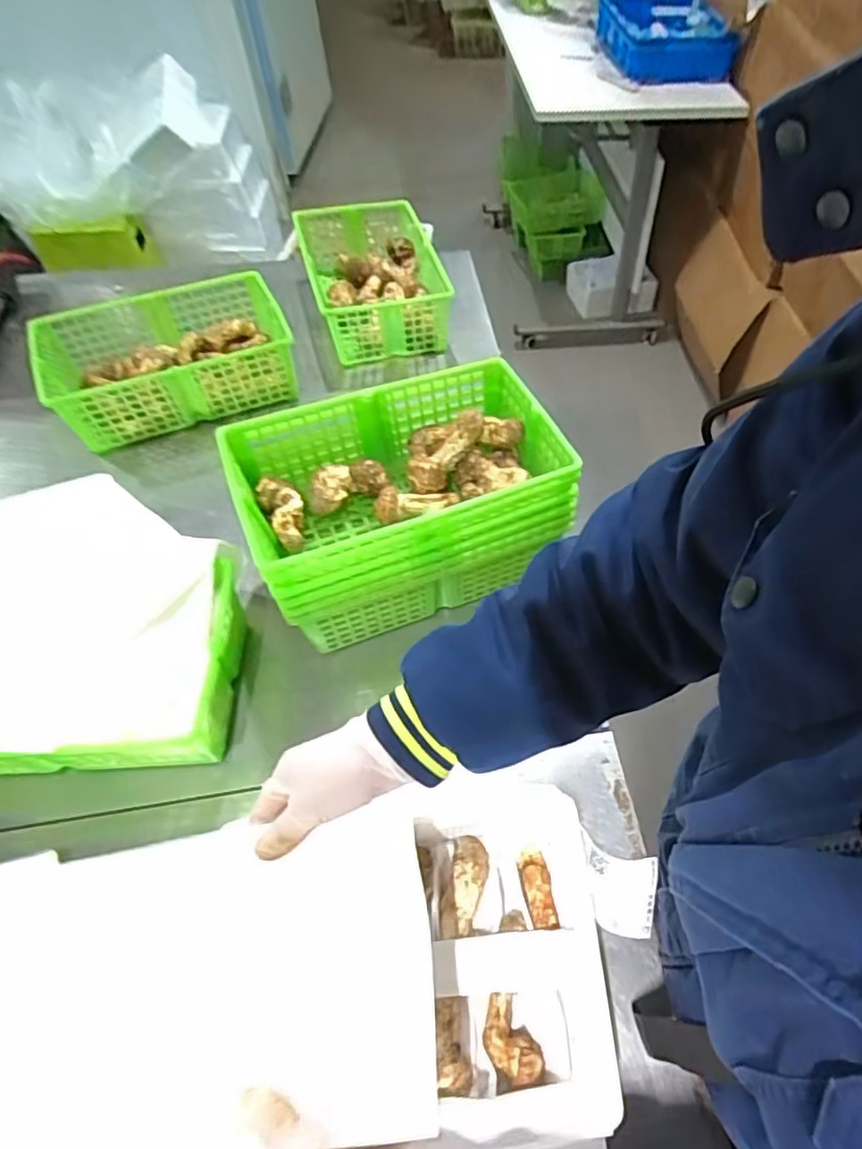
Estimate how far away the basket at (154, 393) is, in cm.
90.2
